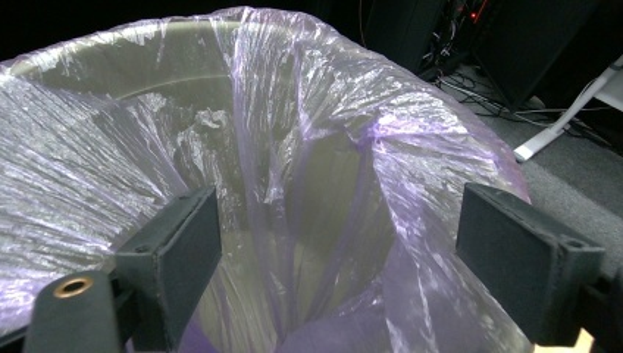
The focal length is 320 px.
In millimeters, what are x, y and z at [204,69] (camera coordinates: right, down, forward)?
(-62, -62, 186)

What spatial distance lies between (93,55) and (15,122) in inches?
1.96

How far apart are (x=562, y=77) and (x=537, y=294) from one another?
194.8 centimetres

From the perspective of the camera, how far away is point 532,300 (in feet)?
0.222

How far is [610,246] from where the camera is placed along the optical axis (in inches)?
47.23

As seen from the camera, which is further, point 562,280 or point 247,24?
point 247,24

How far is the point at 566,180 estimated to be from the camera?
1.401m

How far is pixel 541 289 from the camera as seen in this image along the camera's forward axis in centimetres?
6.5

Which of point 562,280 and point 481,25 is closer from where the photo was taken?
point 562,280

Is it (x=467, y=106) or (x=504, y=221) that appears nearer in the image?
(x=504, y=221)

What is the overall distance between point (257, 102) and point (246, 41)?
34 mm

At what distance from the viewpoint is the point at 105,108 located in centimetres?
15.2

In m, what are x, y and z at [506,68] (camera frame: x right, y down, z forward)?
(0.955, -0.529, 1.552)

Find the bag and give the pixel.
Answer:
(309, 147)

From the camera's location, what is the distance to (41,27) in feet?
3.060

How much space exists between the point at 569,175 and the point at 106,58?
1788 millimetres

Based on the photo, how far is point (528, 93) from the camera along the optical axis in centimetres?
141.5

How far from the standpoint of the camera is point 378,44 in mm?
1556
